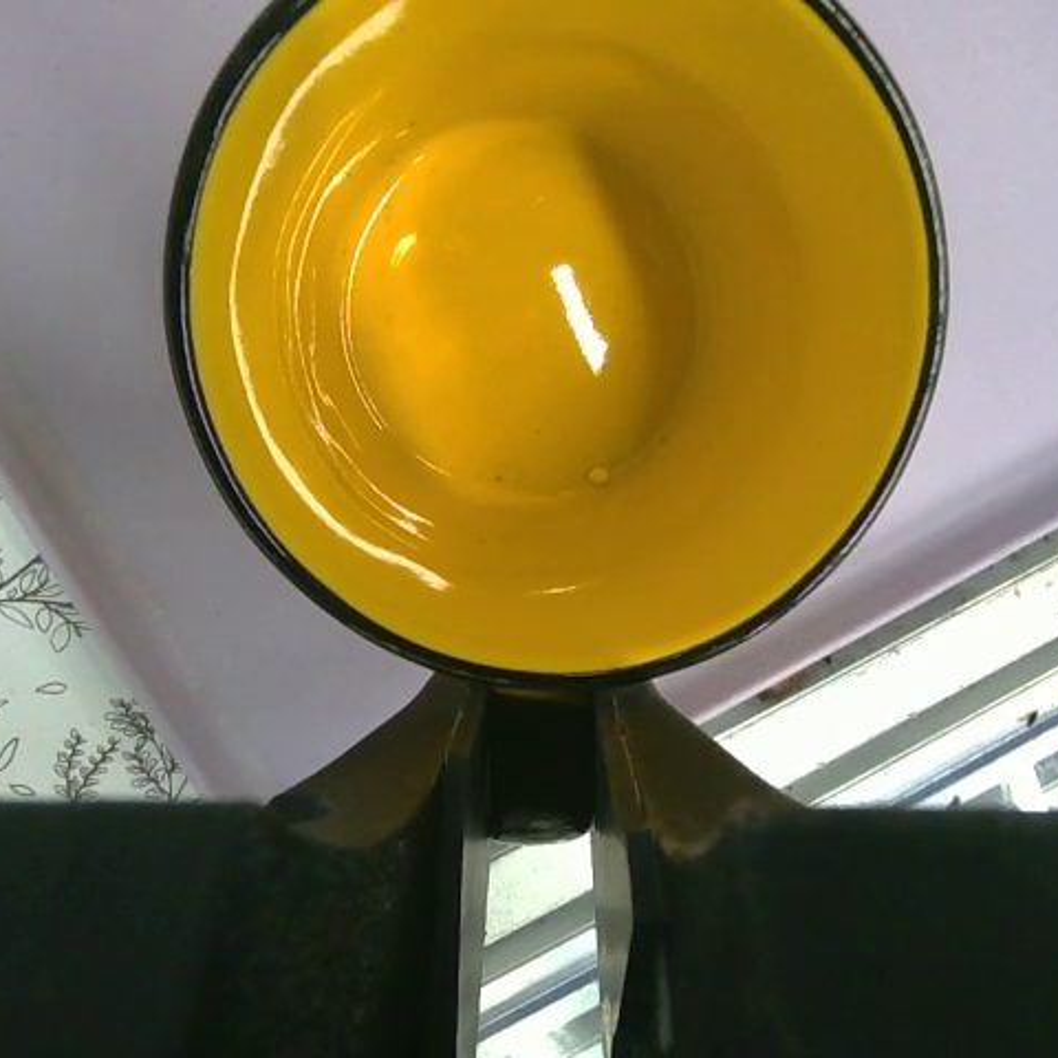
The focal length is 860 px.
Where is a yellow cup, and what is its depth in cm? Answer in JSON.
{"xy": [554, 296], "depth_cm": 12.3}
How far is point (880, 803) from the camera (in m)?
0.226
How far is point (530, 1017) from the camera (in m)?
0.214
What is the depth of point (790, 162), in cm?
10.5
